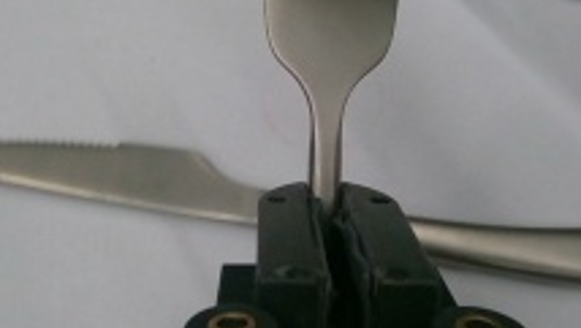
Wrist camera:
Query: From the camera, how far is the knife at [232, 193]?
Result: ~17.7 centimeters.
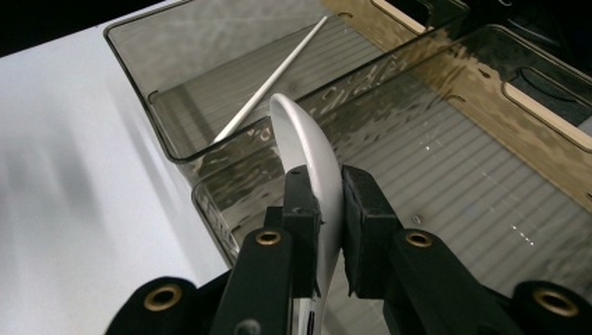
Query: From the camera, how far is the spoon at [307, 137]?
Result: ~9.9 centimeters.
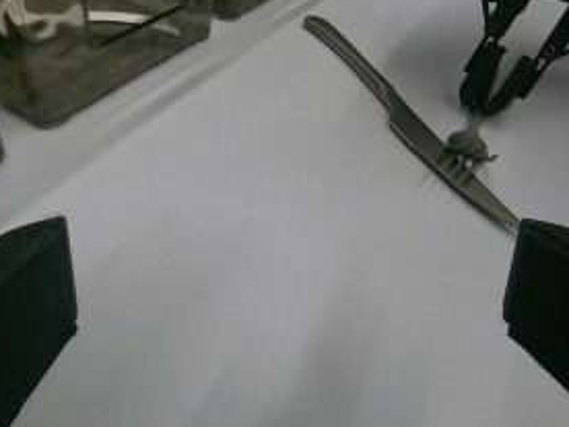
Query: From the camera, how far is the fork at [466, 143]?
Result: ~26.5 centimeters.
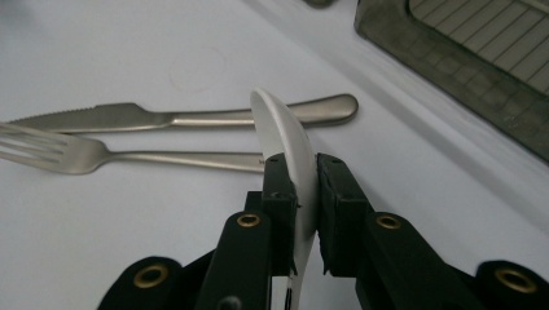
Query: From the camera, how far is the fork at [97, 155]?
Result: ~16.5 centimeters.
